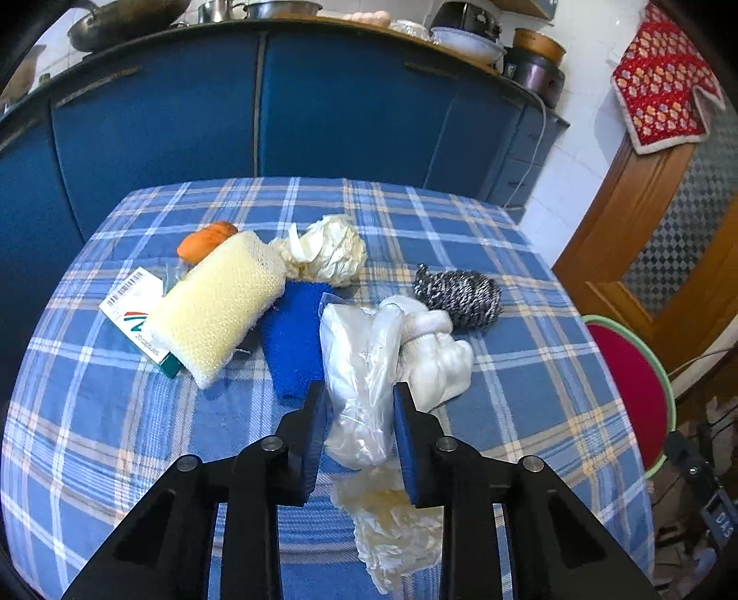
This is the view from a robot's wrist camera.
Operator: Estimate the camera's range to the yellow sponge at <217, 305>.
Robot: 14.0 cm.
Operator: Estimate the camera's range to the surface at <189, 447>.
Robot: 12.4 cm.
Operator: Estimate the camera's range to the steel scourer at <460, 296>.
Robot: 18.7 cm.
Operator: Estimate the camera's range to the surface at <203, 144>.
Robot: 37.2 cm.
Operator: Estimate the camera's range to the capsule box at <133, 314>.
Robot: 14.7 cm.
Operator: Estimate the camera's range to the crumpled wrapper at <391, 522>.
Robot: 8.8 cm.
